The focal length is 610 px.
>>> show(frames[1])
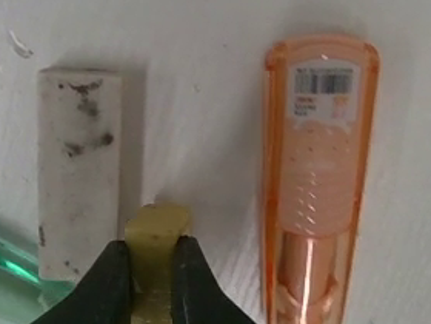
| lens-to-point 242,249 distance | 17 centimeters |
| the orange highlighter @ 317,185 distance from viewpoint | 15 centimeters |
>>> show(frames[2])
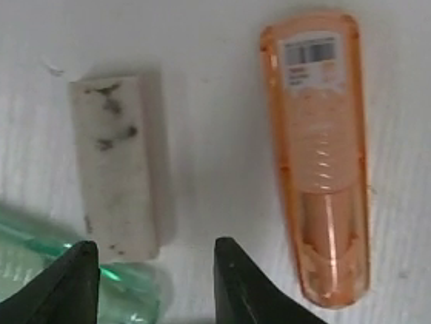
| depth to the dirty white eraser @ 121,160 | 17 centimeters |
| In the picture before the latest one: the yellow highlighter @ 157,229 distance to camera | 14 centimeters |
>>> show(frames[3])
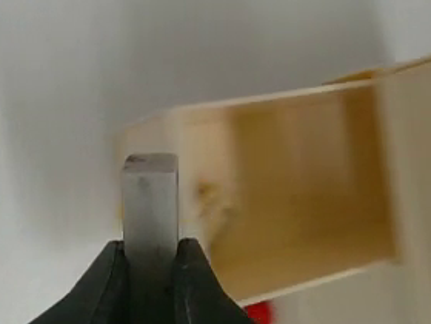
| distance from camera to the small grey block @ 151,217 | 13 centimeters |
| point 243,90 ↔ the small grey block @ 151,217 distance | 27 centimeters |
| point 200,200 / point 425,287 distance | 10 centimeters |
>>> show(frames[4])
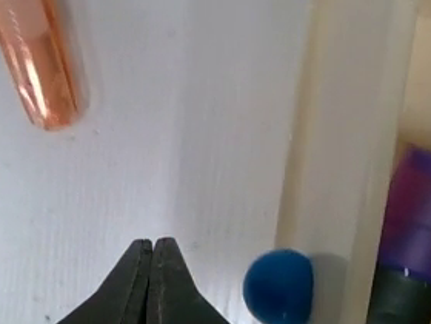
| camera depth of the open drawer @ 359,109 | 12 centimeters |
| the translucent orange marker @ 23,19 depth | 23 centimeters |
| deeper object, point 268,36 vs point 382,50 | point 268,36 |
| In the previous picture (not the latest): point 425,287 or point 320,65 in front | point 425,287 |
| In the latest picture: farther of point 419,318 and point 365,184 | point 419,318 |
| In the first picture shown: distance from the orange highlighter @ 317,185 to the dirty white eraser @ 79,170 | 6 centimeters |
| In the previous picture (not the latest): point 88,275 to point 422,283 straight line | 16 centimeters |
